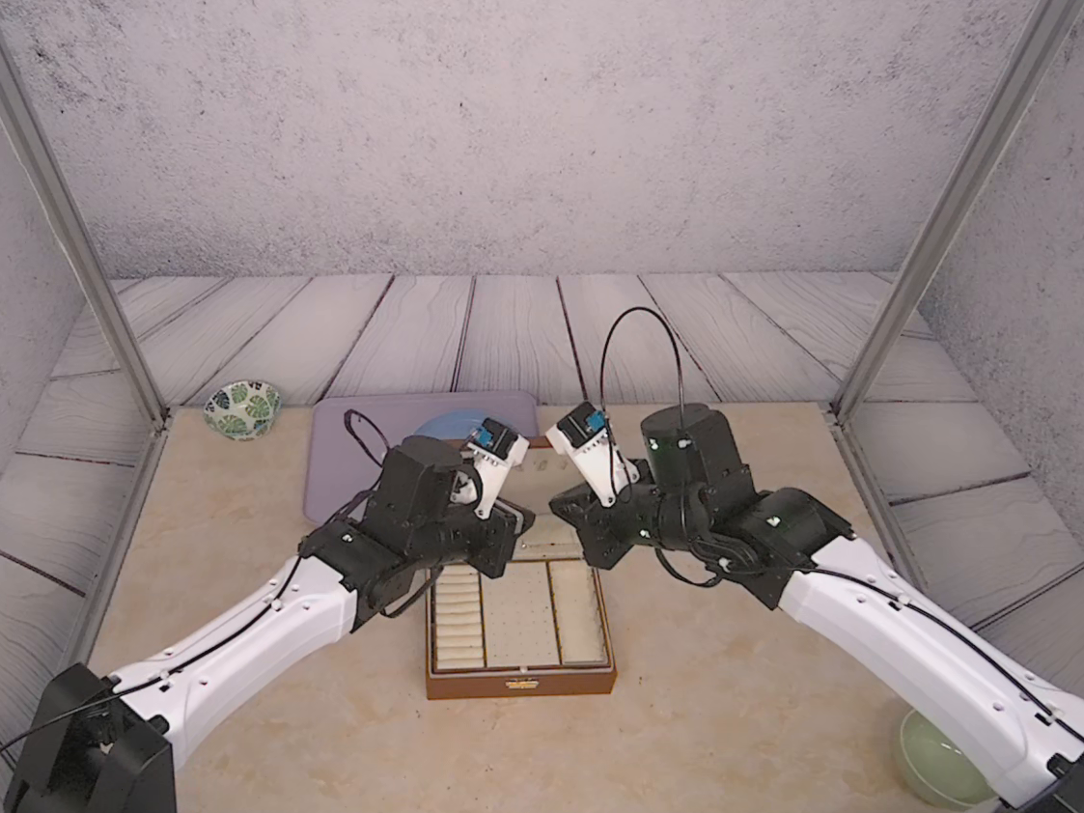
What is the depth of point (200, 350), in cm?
118.1
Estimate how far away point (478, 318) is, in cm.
113.3
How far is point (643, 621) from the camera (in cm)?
97.9
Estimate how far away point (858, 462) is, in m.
1.216
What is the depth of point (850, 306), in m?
1.121
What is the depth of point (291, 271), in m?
1.074
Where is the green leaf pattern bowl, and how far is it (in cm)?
(241, 408), 121.8 cm
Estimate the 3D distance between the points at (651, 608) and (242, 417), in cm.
71.8
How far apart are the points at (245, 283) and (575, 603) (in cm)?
66.9
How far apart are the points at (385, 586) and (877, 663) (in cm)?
35.8
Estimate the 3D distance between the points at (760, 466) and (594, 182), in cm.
52.1
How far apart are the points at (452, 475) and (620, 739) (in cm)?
45.0
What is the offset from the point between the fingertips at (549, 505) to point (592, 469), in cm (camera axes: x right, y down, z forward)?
2.7, -3.9, -9.6
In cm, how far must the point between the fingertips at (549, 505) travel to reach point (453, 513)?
14.0
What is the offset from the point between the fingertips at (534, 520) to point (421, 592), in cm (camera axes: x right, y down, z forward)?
-11.9, 6.5, -7.3
